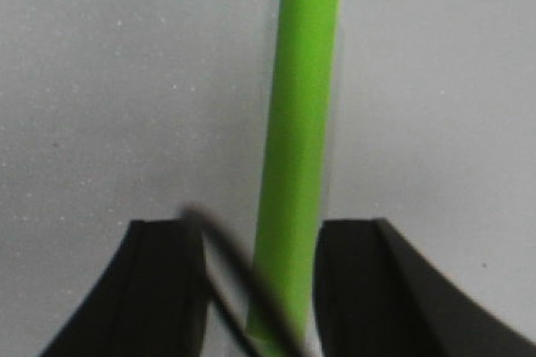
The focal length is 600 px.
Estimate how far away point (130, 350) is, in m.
0.08
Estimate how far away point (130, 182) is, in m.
0.16
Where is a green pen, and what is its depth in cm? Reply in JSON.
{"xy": [289, 211], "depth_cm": 15.3}
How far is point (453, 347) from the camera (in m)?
0.07
